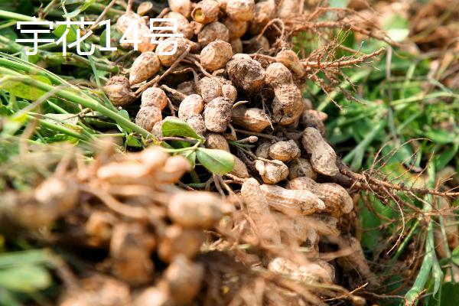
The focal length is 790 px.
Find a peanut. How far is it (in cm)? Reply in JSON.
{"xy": [325, 193], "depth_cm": 49.3}
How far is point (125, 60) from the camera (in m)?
0.54
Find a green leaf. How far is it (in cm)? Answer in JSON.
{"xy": [178, 129], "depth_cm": 47.5}
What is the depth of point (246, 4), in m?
0.52
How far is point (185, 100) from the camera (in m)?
0.50
